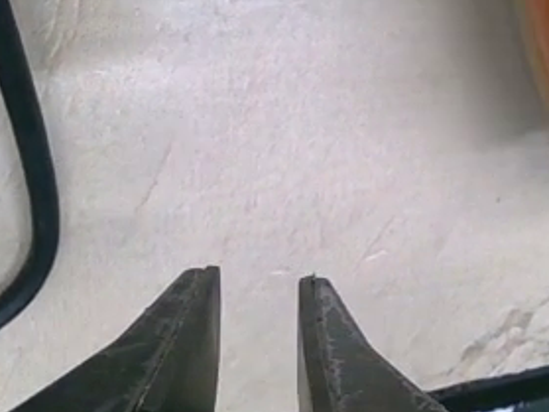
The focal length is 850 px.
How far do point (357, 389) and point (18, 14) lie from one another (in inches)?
4.49

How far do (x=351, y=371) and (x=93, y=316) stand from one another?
136 mm

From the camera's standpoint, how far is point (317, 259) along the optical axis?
0.240 metres

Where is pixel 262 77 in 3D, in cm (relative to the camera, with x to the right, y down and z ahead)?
(-0.3, -3.0, 19.9)

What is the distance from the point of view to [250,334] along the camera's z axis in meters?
0.248

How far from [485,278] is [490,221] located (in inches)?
0.95

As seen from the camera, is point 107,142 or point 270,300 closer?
point 107,142

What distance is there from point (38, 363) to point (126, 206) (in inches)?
2.05

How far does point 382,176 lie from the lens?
0.757ft

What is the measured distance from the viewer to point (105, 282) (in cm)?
21.8

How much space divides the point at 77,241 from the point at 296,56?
0.069 meters

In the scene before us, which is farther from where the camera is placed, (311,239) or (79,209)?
(311,239)

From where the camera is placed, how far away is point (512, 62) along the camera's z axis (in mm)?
224

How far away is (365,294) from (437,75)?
0.239 feet

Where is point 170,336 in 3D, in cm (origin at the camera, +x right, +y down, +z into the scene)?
(-1.3, 1.6, 11.0)

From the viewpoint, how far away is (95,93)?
0.610 ft

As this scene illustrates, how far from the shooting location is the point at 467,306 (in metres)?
0.278

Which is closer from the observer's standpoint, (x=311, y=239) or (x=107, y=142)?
(x=107, y=142)

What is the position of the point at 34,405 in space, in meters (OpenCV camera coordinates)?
(-0.025, 0.020, 0.089)

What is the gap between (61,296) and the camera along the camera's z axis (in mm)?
215

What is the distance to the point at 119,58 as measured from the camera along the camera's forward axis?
0.183 metres
